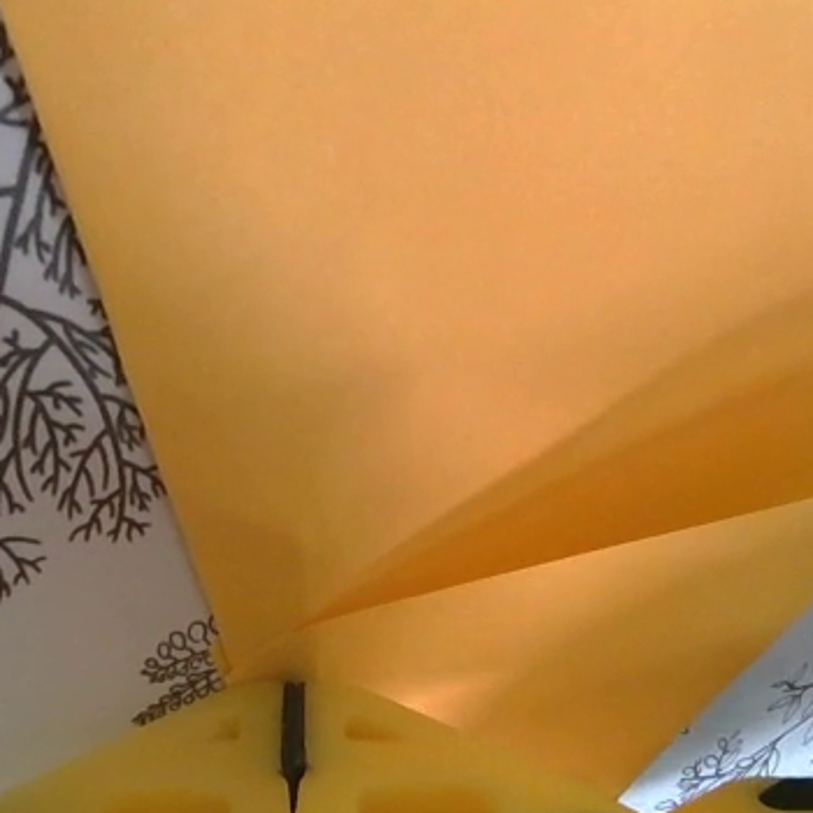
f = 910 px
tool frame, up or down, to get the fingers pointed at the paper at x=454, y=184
Move the gripper up.

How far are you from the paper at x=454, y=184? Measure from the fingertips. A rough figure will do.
That's about 6 cm.

